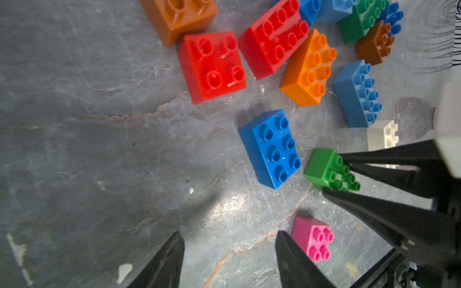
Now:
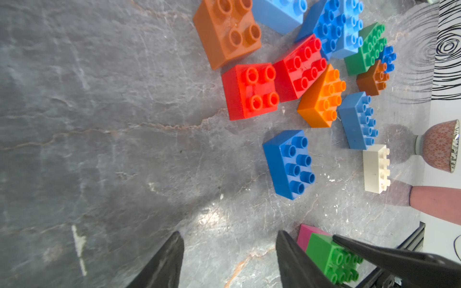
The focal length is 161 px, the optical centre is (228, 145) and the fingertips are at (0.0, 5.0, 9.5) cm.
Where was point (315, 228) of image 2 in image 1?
[312, 217]
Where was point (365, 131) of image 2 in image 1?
[365, 105]
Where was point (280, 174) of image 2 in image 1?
[258, 161]
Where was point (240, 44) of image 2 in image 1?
[184, 8]
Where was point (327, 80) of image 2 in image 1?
[312, 48]
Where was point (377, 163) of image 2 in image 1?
[383, 141]
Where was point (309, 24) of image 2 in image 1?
out of view
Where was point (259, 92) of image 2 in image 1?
[218, 66]
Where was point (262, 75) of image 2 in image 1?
[220, 45]
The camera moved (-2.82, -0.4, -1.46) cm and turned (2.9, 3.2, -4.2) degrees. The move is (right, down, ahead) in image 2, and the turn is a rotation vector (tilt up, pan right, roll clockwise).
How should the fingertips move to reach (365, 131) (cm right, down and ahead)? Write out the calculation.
In image 1: (365, 105)
Lens distortion: small
Corrected for the turn = (365, 105) rotated by (-2.9, -3.2, 4.2) degrees = (351, 124)
Disparity in x = 351 - 365 = -14 px
Pixels from centre = 351 - 228 = 123 px
Depth = (focal length * move right - pixels from centre * move ahead) / disparity = (161 * (-2.82) - 123 * (-1.46)) / (-14) = (-454.02 - (-179.58)) / (-14) = -274.44 / (-14) = 19.6 cm
Right of the camera = (x - centre x) * depth / focal length = (365 - 228) * 19.6 / 161 = 16.7 cm
Down from the camera = (y - centre y) * depth / focal length = (131 - 145) * 19.6 / 161 = -1.7 cm
From the fingertips = (right, down, depth) - fingertips = (16.7, -1.7, 19.6) - (0.0, 5.0, 9.5) = (16.7, -6.7, 10.1) cm
Is that point where the fingertips would close? no
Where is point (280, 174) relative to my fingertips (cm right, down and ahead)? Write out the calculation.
In image 1: (258, 161)
Lens distortion: small
Corrected for the turn = (258, 161) rotated by (-2.9, -3.2, 4.2) degrees = (247, 171)
Disparity in x = 247 - 280 = -33 px
Pixels from centre = 247 - 228 = 19 px
Depth = (focal length * move right - pixels from centre * move ahead) / disparity = (161 * (-2.82) - 19 * (-1.46)) / (-33) = (-454.02 - (-27.74)) / (-33) = -426.28 / (-33) = 12.9 cm
Right of the camera ≈ 4.2 cm
Down from the camera ≈ 2.1 cm
From the fingertips = (right, down, depth) - fingertips = (4.2, 2.1, 12.9) - (0.0, 5.0, 9.5) = (4.2, -2.9, 3.4) cm
Is that point where the fingertips would close? no
